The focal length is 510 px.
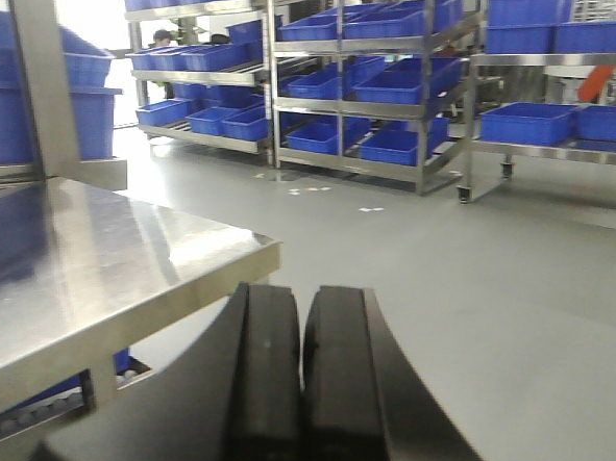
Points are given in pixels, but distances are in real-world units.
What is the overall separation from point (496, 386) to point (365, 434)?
1.583 m

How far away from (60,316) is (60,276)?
0.090m

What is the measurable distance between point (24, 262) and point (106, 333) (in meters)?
0.179

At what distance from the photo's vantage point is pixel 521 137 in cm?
288.4

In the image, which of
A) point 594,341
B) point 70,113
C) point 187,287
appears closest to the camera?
point 187,287

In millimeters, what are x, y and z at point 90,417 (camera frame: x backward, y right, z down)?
(-73, -30, 26)

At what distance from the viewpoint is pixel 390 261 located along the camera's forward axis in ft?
7.599

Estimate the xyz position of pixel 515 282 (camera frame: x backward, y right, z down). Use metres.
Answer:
(-2.102, 0.820, 0.205)

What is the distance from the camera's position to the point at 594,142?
9.466ft

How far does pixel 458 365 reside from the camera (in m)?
1.606

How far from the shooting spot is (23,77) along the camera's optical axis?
0.853 m

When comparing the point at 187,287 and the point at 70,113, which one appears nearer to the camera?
the point at 187,287

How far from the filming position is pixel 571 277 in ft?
6.980

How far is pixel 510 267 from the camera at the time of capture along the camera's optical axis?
2217 millimetres

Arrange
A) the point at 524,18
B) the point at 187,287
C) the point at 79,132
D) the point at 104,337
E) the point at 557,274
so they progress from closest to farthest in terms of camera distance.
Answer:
the point at 104,337, the point at 187,287, the point at 79,132, the point at 557,274, the point at 524,18

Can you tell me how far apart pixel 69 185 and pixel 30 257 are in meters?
0.314

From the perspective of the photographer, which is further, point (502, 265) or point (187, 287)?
point (502, 265)

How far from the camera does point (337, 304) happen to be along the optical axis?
11.1cm

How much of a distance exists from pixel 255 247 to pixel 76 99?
631 millimetres

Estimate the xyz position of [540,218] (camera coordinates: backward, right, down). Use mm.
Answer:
(-2768, 1215, -68)

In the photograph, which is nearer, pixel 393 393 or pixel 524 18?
pixel 393 393

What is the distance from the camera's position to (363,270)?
88.83 inches

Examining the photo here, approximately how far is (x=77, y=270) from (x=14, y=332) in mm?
121
